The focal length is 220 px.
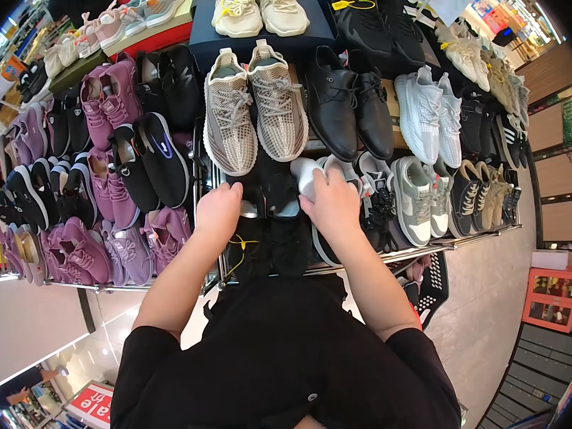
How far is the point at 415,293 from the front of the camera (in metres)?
0.884

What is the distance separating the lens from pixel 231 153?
40.0 cm

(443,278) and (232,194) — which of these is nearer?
(232,194)

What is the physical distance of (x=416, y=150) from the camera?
18.26 inches

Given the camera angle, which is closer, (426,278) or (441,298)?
(441,298)

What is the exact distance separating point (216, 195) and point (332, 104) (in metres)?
0.310

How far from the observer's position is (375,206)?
19.17 inches

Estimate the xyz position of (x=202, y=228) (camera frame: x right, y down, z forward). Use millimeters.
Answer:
(-143, 23, 358)

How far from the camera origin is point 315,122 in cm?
45.6

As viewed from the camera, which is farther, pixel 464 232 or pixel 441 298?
pixel 441 298

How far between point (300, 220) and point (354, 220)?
0.151 metres

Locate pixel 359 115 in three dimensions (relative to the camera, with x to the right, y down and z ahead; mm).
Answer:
(167, -225, 443)

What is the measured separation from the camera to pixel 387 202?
463 millimetres

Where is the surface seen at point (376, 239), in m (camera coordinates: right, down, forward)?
(0.228, 0.062, 0.521)

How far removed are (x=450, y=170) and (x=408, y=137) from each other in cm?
25.3

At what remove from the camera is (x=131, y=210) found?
0.498 m

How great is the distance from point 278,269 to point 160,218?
0.320 m

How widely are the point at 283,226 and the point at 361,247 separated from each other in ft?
0.575

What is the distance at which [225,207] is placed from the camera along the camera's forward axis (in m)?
0.374

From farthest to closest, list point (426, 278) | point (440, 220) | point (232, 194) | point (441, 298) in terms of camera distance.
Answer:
point (426, 278) > point (441, 298) > point (440, 220) > point (232, 194)

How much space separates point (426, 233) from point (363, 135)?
34.9 cm

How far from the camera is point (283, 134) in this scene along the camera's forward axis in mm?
410

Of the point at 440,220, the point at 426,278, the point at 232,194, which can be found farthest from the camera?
the point at 426,278
